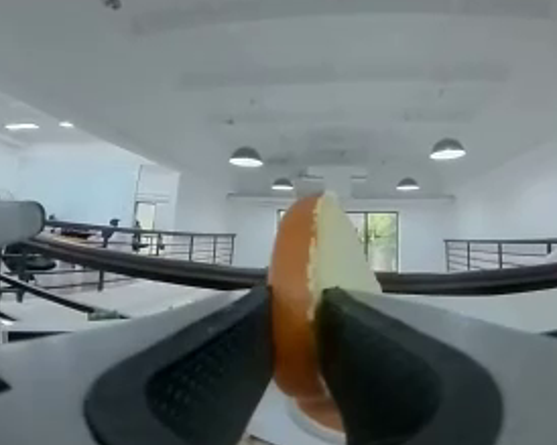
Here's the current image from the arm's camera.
Q: How far would I have to move to get from pixel x=470, y=98 to pixel x=401, y=118 in a straight line (feet)? Leave out the unit.
A: 4.5
Q: Is it pixel x=480, y=82 or pixel x=401, y=118 that's closer to the camera?
A: pixel x=480, y=82
Q: What's the spatial distance between pixel x=480, y=82 and pixel x=377, y=120 (feet)? Leave out the unit.
A: 6.9
Q: Q: distance between pixel x=364, y=126 and pixel x=366, y=53 (feet)? Leave out the unit.
A: 7.6
Q: How far is pixel x=295, y=57 from me, looking through this camera (feet)? Leave out the unit.
A: 12.8
